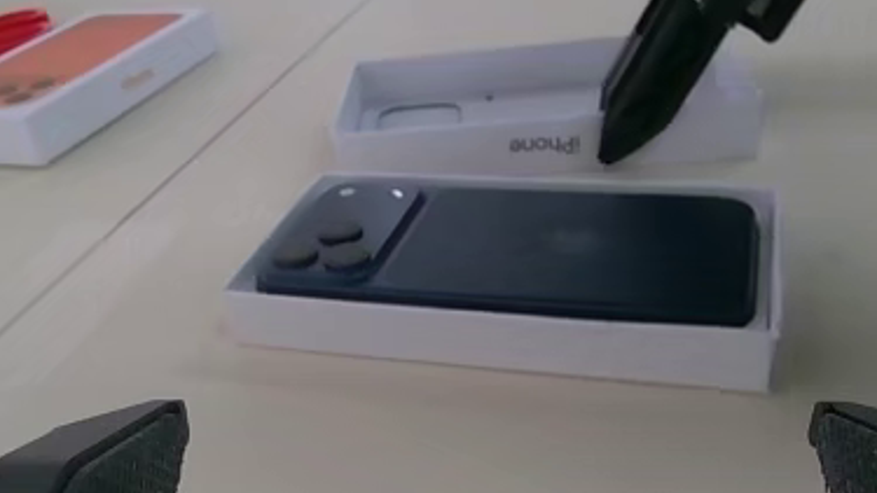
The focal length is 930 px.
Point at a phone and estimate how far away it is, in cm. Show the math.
Position in the image: (450, 248)
Opposite edges: (275, 241), (759, 262)
Apparent size = sqrt((759 - 275)^2 + (262 - 241)^2) = 484 px
Physical size ≈ 15.8 cm
Depth = focal length * physical size / apparent size = 930 * 15.8 / 484 = 30.4 cm
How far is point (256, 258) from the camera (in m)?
0.33
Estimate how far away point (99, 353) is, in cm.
31.6
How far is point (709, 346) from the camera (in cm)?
25.8
